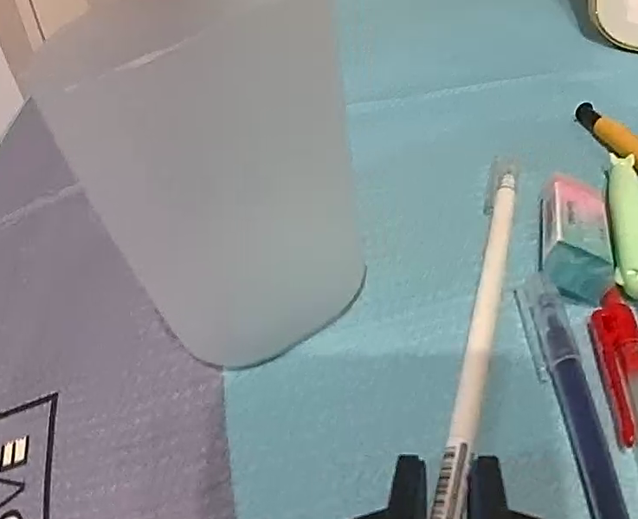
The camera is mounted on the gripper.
### Depth to the surface at 610,105, please.
(a) 10.2 centimeters (b) 21.7 centimeters
b

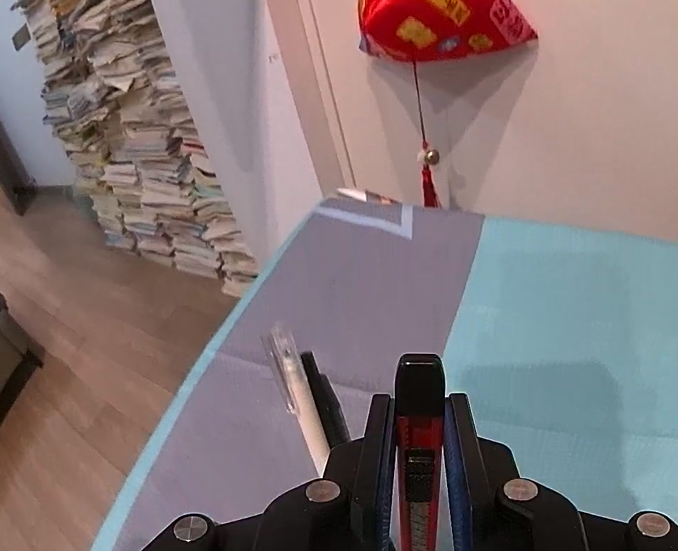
### Depth to the surface at 301,75, please.
(a) 30.7 centimeters (b) 9.1 centimeters (c) 56.5 centimeters (d) 16.7 centimeters
c

